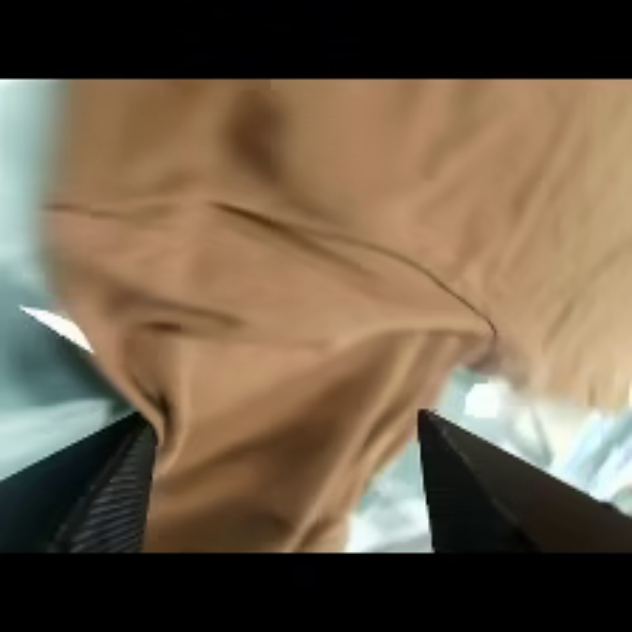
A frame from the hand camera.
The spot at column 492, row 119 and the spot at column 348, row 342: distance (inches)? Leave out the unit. 3.3
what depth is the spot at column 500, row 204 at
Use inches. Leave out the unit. 8.9
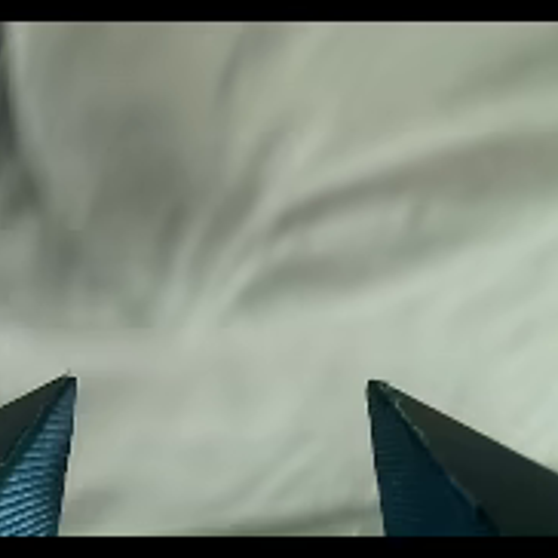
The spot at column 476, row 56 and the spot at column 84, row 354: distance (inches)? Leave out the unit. 5.4
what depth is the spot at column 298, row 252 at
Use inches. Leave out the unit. 8.7
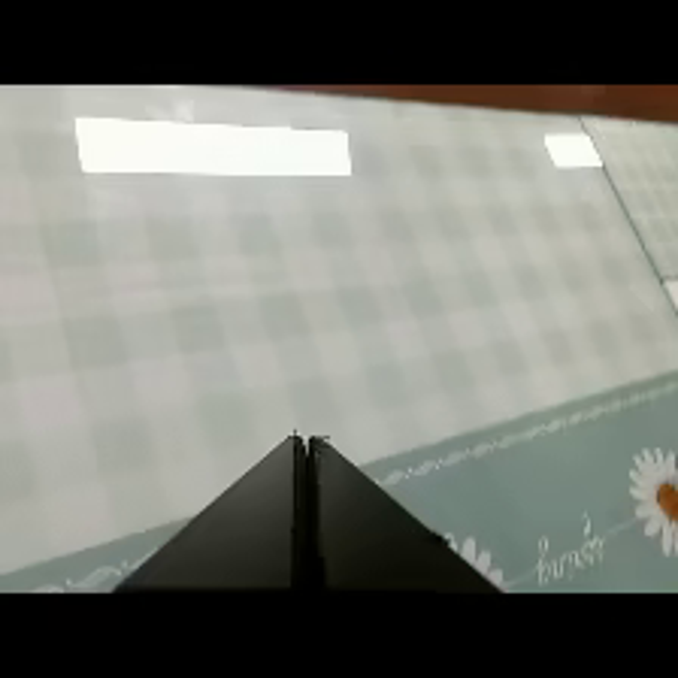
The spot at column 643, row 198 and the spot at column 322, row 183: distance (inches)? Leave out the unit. 19.8
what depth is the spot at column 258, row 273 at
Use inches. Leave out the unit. 22.9
